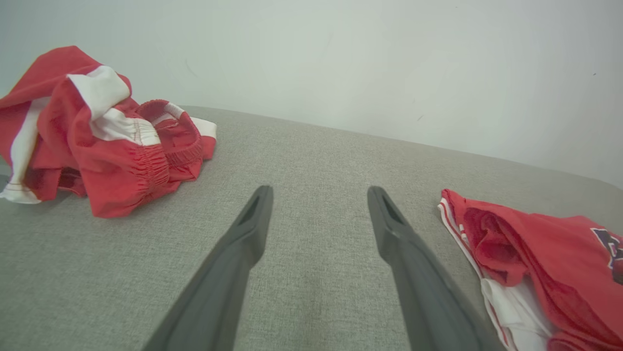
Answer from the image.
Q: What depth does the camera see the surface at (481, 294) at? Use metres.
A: About 0.191 metres.
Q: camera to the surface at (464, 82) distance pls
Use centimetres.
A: About 53.8 centimetres.
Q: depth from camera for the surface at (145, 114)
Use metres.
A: About 0.238 metres.
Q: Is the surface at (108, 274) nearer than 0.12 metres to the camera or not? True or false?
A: False.
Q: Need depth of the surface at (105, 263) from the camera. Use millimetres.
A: About 170 millimetres.
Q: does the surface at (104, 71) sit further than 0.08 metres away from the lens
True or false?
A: True.
